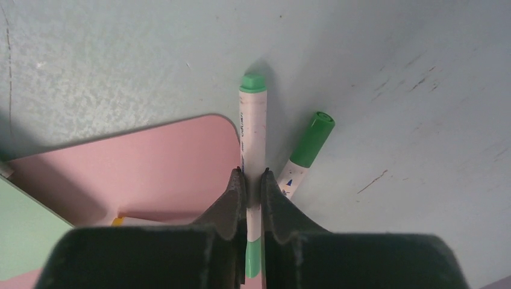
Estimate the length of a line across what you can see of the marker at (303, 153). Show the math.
True size ≈ 1.2 cm
Edges: (294, 148), (313, 159)
Apparent size = √((313 − 294)² + (159 − 148)²) = 22 px
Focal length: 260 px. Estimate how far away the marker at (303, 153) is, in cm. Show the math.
Depth = focal length × true size / apparent size = 260 × 1.2 / 22 = 14.2 cm
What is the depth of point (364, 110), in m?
0.140
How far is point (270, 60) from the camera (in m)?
0.120
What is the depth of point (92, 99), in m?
0.124
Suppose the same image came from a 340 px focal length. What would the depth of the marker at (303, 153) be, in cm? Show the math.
Depth = focal length × true size / apparent size = 340 × 1.2 / 22 = 18.5 cm
